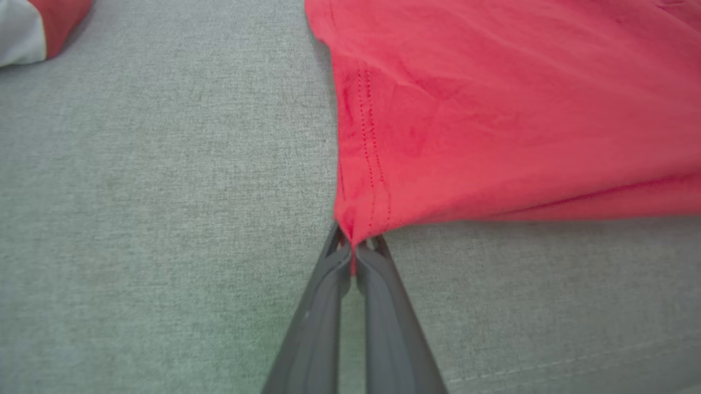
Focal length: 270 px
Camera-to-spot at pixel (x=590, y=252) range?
119 millimetres.
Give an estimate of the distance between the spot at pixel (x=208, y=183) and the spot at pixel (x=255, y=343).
72 millimetres.
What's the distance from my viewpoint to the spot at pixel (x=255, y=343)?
99 millimetres.
